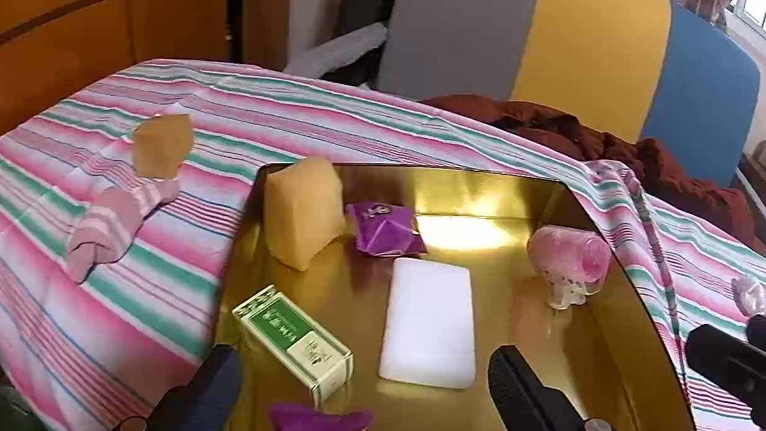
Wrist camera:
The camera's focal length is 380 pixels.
1. Viewing this photo on a small screen that starts at the top and scrolls down, which of the white block at (429,322) or the pink hair clip comes into view last?
The white block
2. Measuring horizontal pixel position from the image's left edge, is the pink hair clip farther from that edge than the white block at (429,322)?
Yes
3. To swap the yellow sponge and the pink hair clip, which way should someone at the camera slide the yellow sponge, left or right?
Right
4. Which way would a fan aimed from the pink striped sock at (115,222) at the white block at (429,322) push the air, left or right as seen by the camera?
Right
